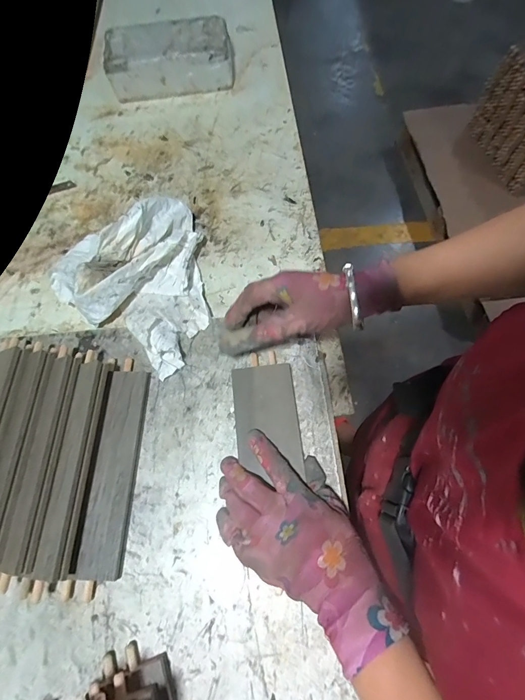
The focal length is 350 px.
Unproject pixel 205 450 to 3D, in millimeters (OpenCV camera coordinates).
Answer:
(-62, 108, 383)

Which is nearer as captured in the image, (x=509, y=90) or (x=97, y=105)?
(x=97, y=105)

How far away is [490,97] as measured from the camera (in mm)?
1466

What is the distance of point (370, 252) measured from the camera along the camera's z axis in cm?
165.7

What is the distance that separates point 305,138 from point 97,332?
2.061 metres

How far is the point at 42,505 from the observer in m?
0.334

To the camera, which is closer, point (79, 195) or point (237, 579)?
point (237, 579)

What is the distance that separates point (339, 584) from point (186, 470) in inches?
7.12

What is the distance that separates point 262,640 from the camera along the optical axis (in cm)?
32.0

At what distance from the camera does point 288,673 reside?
311 mm

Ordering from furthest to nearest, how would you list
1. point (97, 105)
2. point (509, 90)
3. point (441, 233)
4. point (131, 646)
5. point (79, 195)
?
point (441, 233) > point (509, 90) > point (97, 105) > point (79, 195) > point (131, 646)

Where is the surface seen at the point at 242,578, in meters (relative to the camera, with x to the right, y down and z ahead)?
(-0.019, 0.218, 0.338)

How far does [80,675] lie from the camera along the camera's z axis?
1.030 feet

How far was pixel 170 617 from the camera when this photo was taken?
1.080ft

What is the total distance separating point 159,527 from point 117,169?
1.749 ft

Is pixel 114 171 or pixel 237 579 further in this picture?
pixel 114 171

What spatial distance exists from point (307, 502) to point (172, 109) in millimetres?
688

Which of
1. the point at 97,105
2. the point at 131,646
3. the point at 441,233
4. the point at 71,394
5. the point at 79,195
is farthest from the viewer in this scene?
the point at 441,233

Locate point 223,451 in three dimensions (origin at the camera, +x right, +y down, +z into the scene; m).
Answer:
(-0.042, 0.109, 0.380)

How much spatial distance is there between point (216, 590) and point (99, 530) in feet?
0.413

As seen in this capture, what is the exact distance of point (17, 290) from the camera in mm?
483

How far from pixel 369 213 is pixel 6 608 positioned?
6.216 feet

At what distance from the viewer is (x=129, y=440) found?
1.235 ft
